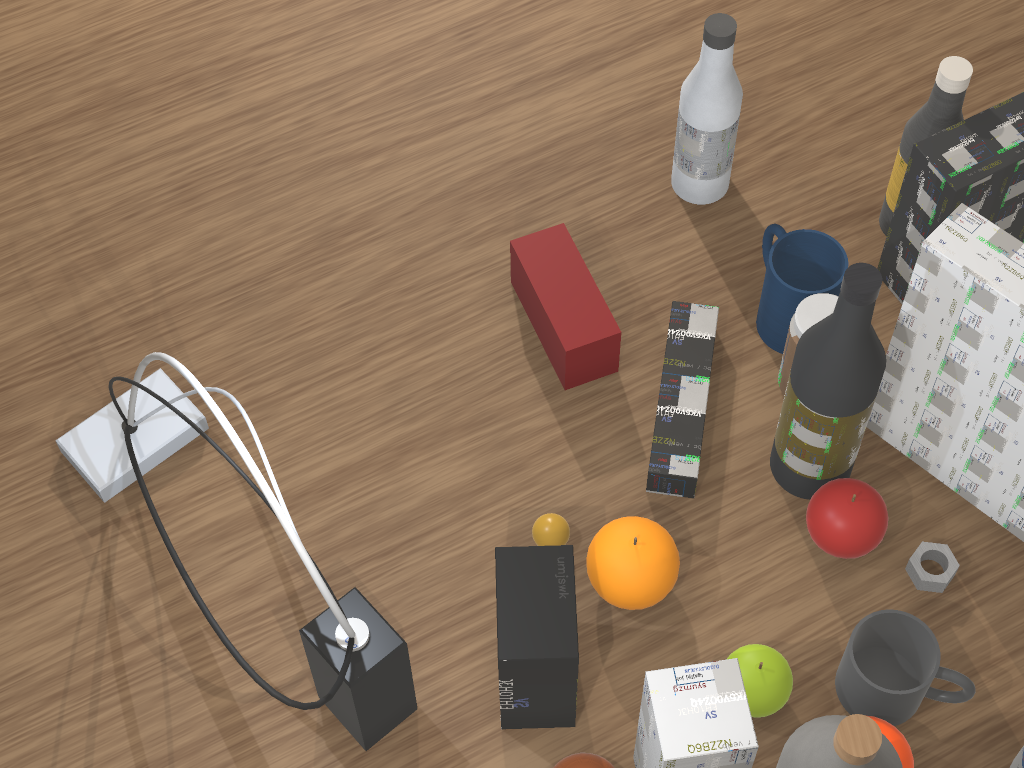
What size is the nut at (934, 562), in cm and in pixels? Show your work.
Physical size ≈ 4.9 cm
Opposite edges: (916, 588), (947, 545)
Size in the image = √((947 − 916)² + (588 − 545)²) = 53 px
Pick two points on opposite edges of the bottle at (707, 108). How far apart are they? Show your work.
Physical size ≈ 5.8 cm
Opposite edges: (679, 104), (739, 113)
Size in the image = √((739 − 679)² + (113 − 104)²) = 61 px
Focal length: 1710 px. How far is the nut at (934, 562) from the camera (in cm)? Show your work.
Depth = focal length × physical size / size in the image = 1710 × 4.9 / 53 = 158.1 cm
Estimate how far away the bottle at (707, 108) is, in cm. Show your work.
Depth = focal length × physical size / size in the image = 1710 × 5.8 / 61 = 162.6 cm
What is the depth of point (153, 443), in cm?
158.9
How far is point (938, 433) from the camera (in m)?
1.536
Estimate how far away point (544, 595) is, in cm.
136.4
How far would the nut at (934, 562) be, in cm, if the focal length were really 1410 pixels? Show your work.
Depth = focal length × physical size / size in the image = 1410 × 4.9 / 53 = 130.4 cm
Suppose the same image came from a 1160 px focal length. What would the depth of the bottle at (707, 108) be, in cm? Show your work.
Depth = focal length × physical size / size in the image = 1160 × 5.8 / 61 = 110.3 cm
